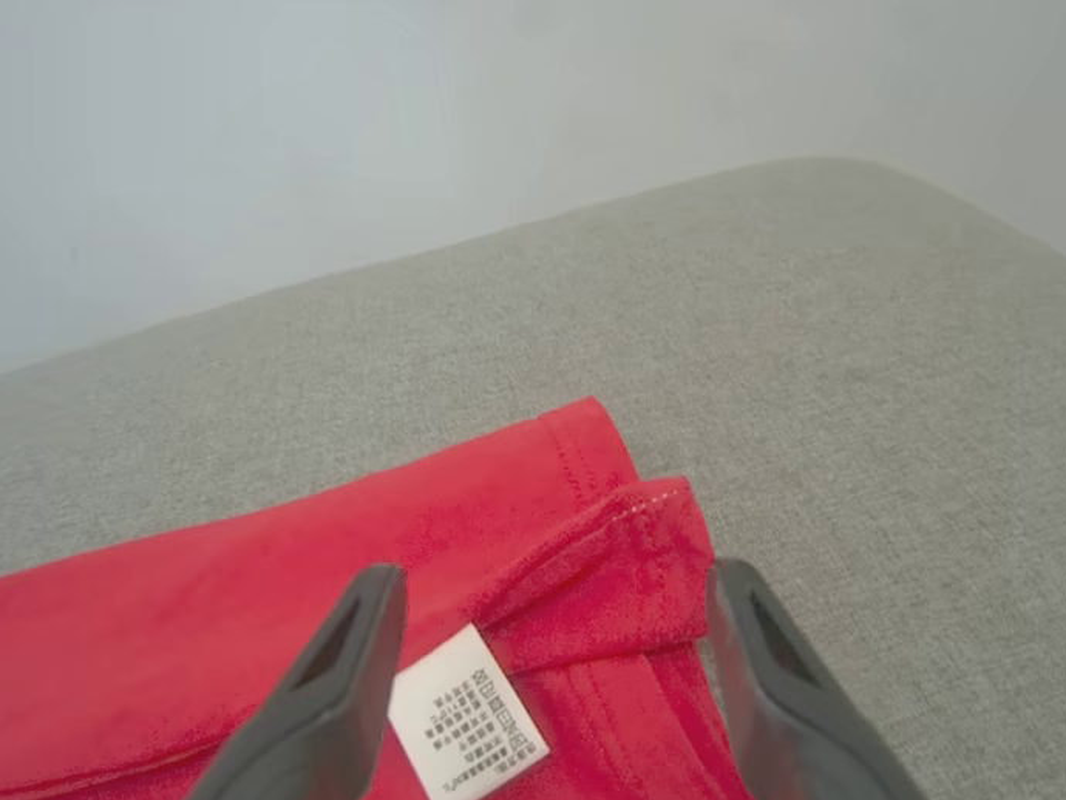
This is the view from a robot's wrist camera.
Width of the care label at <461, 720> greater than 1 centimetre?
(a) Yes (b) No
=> a
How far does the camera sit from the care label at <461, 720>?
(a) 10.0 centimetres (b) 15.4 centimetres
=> b
